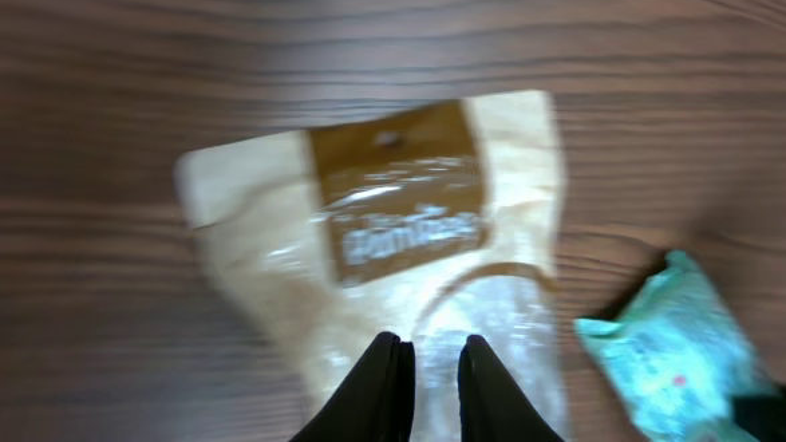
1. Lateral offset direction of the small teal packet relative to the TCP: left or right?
Right
